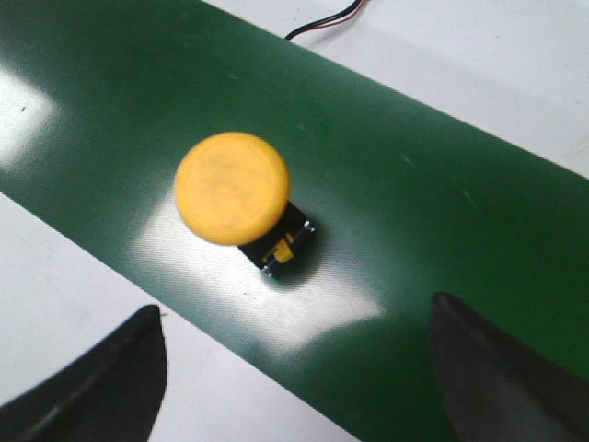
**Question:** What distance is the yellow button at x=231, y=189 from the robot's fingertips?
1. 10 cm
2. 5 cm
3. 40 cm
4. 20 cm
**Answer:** 2

